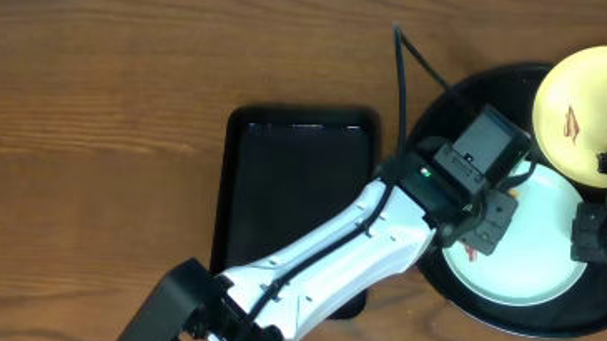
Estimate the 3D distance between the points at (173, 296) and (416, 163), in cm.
24.2
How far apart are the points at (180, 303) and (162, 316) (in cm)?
1.6
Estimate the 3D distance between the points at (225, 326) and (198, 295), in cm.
3.3
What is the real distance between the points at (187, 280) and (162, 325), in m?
0.031
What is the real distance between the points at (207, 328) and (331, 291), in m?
0.084
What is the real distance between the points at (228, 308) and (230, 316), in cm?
0.6
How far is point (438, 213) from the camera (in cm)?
58.8
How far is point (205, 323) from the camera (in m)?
0.491
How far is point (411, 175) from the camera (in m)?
0.608
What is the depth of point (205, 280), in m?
0.464
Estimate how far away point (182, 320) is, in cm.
45.2
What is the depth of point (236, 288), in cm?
47.2
